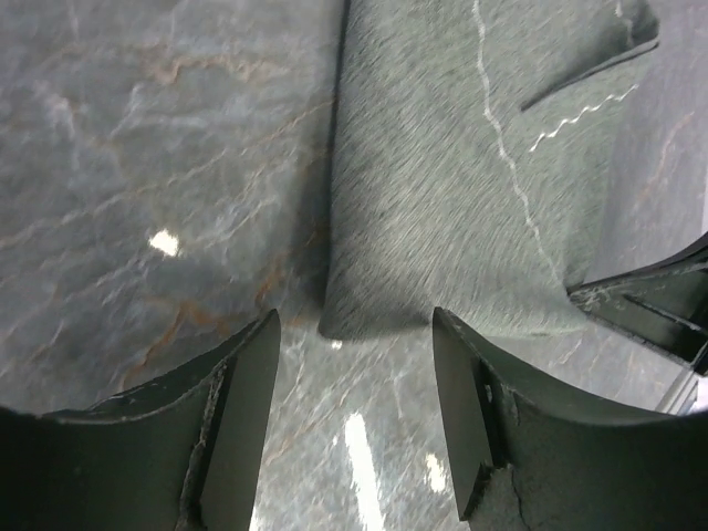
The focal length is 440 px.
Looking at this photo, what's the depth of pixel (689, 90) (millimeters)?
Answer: 444 mm
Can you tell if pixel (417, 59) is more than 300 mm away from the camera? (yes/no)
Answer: No
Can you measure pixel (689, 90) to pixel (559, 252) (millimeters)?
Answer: 327 mm
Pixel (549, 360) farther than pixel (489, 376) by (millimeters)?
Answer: 216 mm
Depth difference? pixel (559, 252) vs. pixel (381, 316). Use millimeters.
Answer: 103 mm
